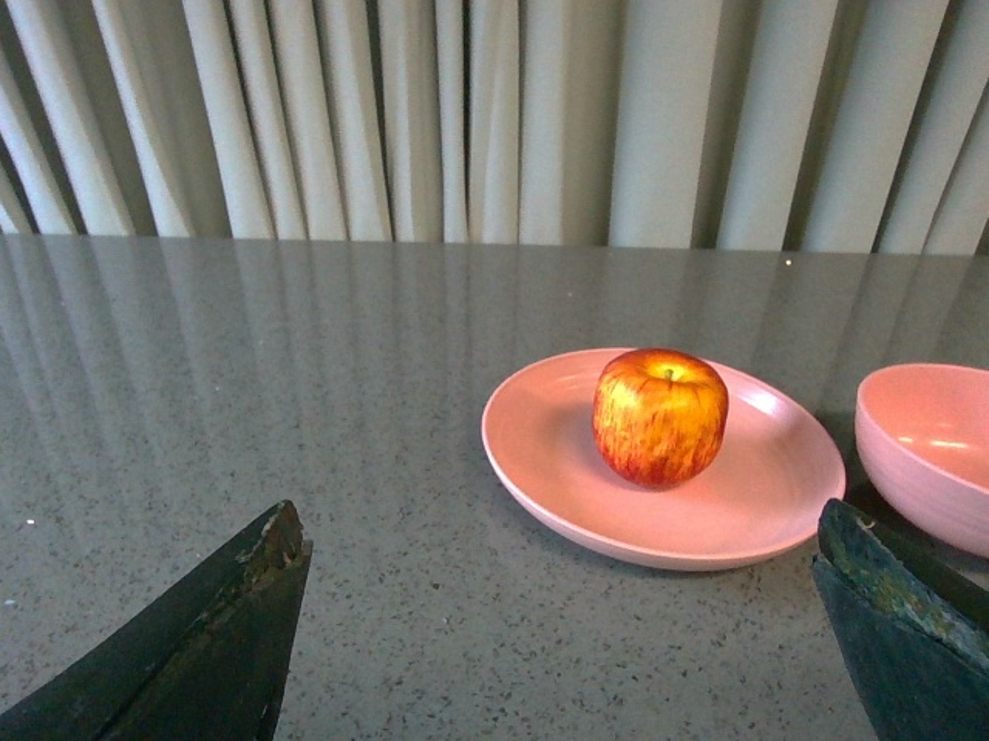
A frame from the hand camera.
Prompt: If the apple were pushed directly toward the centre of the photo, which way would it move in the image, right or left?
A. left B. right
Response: A.

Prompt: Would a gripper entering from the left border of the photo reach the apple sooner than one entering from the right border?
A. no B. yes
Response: A.

